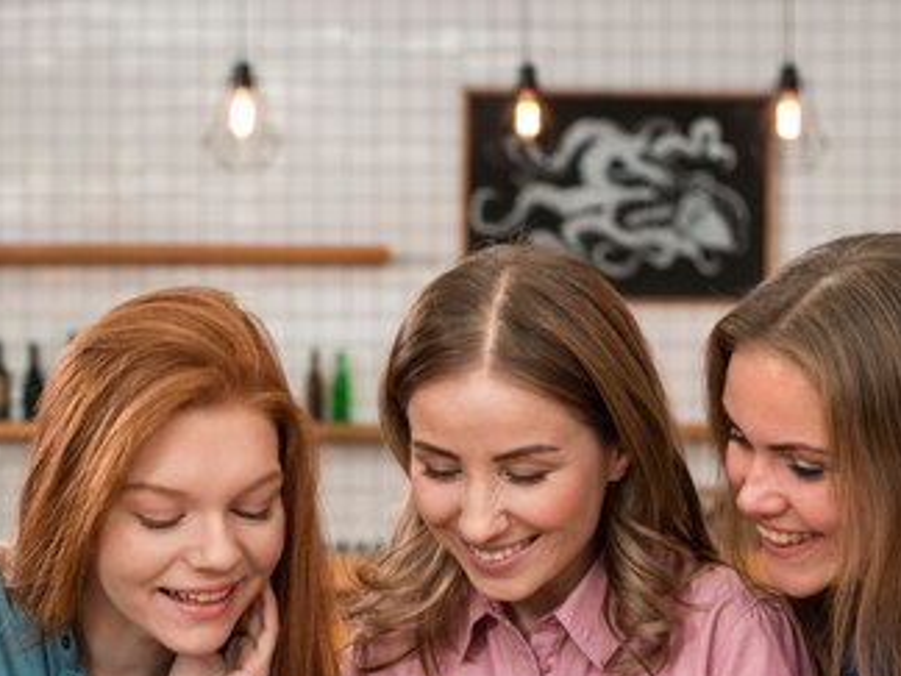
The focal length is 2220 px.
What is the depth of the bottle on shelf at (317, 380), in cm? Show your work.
Edge pixels: (315, 347), (315, 421)
Actual span ≈ 22.4 cm
Span in pixels = 421 - 347 = 74 px
Distance = focal length · actual span / span in pixels = 2220 · 22.4 / 74 = 672.0 cm
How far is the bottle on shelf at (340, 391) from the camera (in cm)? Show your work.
Edge pixels: (340, 350), (341, 424)
Actual span ≈ 22.2 cm
Span in pixels = √((341 - 340)² + (424 - 350)²) = 74 px
Distance = focal length · actual span / span in pixels = 2220 · 22.2 / 74 = 666.0 cm
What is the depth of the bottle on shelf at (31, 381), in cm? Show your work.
Edge pixels: (38, 343), (28, 421)
Actual span ≈ 24.0 cm
Span in pixels = √((38 - 28)² + (421 - 343)²) = 79 px
Distance = focal length · actual span / span in pixels = 2220 · 24.0 / 79 = 674.4 cm
